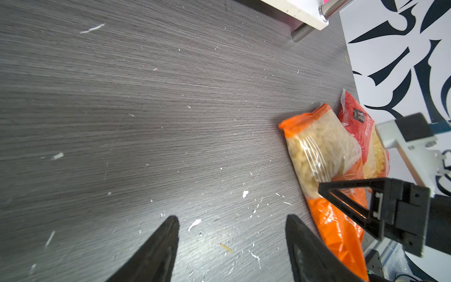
How long is a straight line from the fingertips to the orange bag at (324, 151)? Tell me briefly.
Approximately 23.2 centimeters.
